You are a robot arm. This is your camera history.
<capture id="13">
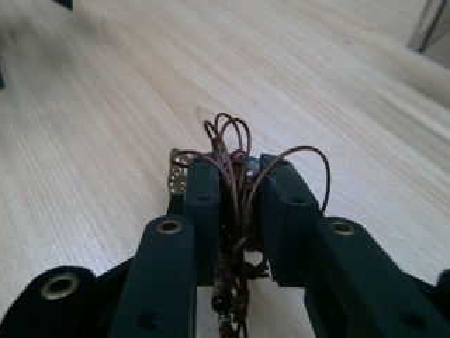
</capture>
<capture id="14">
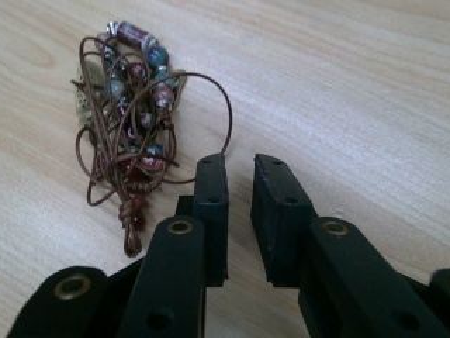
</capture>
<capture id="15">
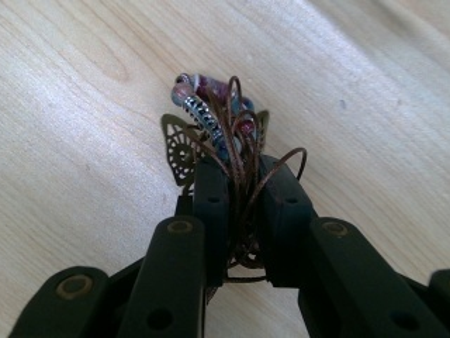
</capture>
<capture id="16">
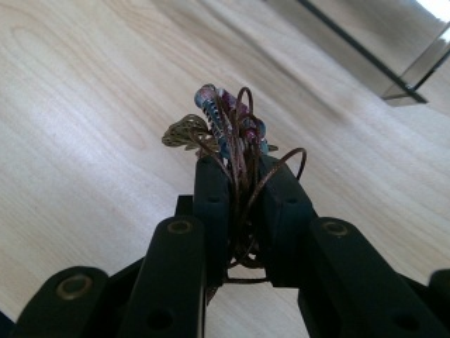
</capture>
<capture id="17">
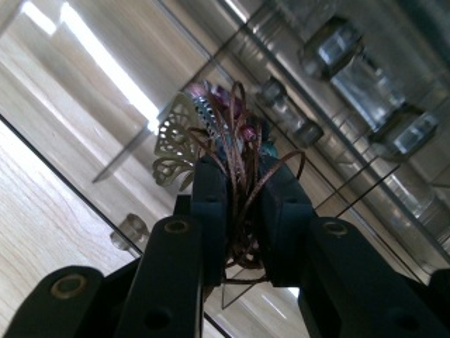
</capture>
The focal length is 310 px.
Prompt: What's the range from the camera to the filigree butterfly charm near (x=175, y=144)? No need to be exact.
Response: 15 cm

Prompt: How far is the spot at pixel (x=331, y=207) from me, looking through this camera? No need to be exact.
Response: 16 cm

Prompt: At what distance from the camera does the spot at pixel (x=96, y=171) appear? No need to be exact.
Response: 16 cm

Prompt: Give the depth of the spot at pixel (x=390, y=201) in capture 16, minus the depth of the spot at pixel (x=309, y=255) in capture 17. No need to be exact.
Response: 10 cm

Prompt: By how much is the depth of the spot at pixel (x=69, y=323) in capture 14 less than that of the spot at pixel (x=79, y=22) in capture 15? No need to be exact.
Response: 7 cm

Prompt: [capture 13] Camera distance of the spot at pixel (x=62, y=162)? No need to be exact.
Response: 16 cm

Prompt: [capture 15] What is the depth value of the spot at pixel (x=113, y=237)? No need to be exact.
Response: 13 cm

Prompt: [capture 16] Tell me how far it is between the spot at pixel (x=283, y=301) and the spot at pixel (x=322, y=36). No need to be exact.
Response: 15 cm

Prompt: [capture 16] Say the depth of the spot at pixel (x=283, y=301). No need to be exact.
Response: 18 cm

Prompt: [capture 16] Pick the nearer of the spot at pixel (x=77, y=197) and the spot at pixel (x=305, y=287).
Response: the spot at pixel (x=305, y=287)

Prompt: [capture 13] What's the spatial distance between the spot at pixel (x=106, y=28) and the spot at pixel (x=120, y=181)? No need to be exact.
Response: 14 cm

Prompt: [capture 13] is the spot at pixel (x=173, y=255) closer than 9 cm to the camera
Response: yes

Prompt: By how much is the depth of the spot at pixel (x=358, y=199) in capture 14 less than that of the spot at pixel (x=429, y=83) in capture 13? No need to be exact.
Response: 6 cm

